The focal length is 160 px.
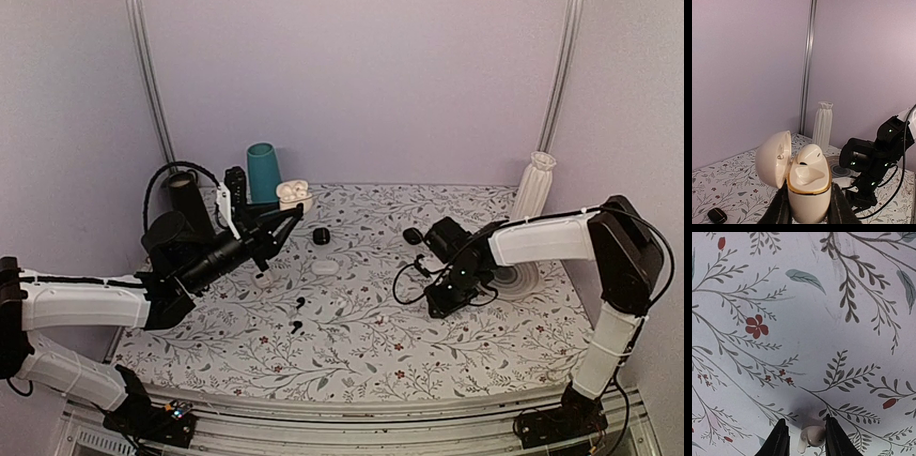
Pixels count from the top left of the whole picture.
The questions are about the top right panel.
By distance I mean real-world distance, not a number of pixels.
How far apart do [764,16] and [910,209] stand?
36.45 inches

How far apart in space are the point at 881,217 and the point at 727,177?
1.731 ft

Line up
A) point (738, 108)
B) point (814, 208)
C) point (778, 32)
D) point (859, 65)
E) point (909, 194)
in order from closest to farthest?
point (814, 208)
point (909, 194)
point (738, 108)
point (778, 32)
point (859, 65)

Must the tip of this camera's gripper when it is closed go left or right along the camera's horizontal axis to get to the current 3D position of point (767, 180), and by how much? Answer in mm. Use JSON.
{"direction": "left", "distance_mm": 21}

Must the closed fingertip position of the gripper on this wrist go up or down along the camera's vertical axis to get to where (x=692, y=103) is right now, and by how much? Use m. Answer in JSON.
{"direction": "up", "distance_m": 0.078}

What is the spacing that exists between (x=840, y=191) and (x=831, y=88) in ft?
2.613

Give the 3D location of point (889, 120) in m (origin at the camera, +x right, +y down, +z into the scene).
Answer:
(0.205, 0.020, 0.343)

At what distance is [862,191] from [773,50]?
25.88 inches

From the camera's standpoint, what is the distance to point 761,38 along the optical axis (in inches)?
24.24

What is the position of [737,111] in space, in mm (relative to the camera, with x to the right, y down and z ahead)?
(-272, 0, 614)

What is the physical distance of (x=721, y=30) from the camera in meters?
0.468

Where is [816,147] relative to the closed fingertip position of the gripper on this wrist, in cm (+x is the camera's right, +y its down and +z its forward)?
(0.4, -2.9, 0.0)

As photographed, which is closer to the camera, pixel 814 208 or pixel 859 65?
pixel 814 208

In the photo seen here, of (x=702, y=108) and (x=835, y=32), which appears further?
(x=835, y=32)

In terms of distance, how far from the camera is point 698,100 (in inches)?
18.43

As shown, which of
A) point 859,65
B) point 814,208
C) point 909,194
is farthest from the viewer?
point 859,65

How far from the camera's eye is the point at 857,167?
0.314 meters

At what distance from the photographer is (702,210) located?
330mm

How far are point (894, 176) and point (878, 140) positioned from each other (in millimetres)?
369

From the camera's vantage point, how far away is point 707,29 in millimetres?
424

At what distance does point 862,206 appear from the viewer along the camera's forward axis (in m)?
0.320

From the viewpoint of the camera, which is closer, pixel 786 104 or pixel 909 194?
pixel 909 194

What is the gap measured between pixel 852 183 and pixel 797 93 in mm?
634

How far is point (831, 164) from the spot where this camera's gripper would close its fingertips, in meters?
0.582

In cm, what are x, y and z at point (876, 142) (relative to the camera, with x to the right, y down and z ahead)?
(16.8, 7.2, 33.9)

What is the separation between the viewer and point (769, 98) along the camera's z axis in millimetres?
742

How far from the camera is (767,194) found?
44.9 cm
